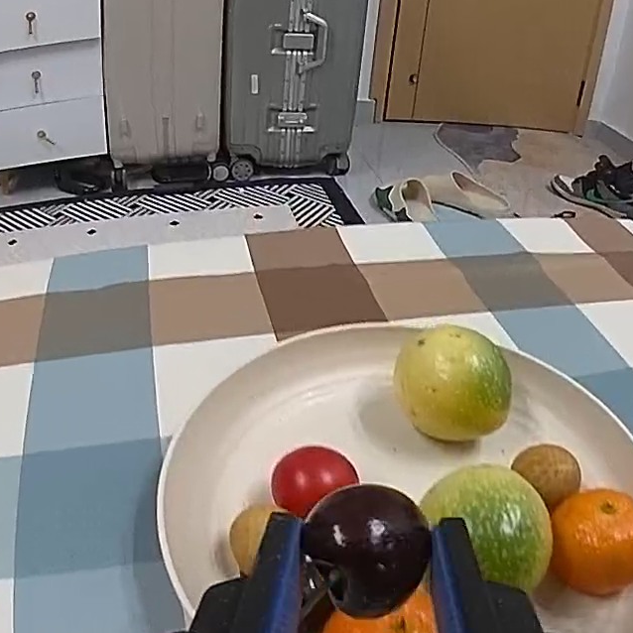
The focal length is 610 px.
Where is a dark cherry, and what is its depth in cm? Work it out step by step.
Location: (369, 541)
Edge pixels: (337, 490), (402, 601)
Apparent size = √((402 - 337)² + (601 - 490)²) = 129 px
Real size ≈ 2.7 cm
Depth = focal length · real size / apparent size = 610 · 2.7 / 129 = 12.8 cm
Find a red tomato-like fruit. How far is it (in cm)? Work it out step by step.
Location: (309, 473)
Edge pixels: (274, 499), (342, 455)
Apparent size = √((342 - 274)² + (499 - 455)²) = 81 px
Real size ≈ 3.0 cm
Depth = focal length · real size / apparent size = 610 · 3.0 / 81 = 22.6 cm
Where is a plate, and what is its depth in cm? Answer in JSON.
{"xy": [324, 388], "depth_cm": 28.9}
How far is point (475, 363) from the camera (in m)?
0.253
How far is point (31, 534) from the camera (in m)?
0.218
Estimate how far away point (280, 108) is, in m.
1.567
